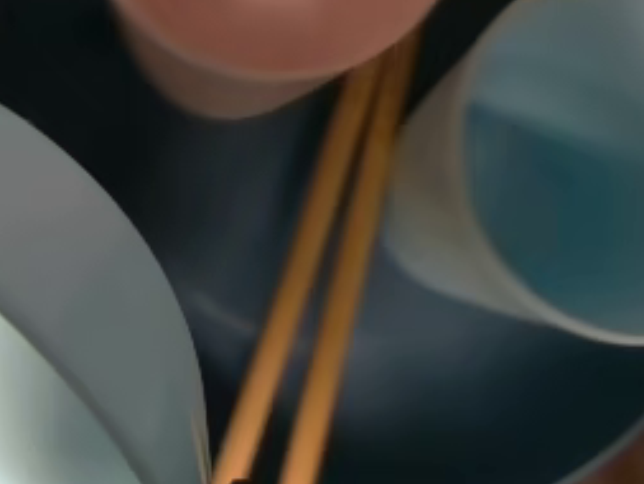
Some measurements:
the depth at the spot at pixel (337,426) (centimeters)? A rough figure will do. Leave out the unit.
24
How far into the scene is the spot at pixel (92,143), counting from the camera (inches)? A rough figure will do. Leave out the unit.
9
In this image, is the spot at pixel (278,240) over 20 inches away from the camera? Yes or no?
No
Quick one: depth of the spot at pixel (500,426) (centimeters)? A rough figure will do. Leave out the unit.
23
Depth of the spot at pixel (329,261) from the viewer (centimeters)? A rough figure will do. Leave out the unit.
22
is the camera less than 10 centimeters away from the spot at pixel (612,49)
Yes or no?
No
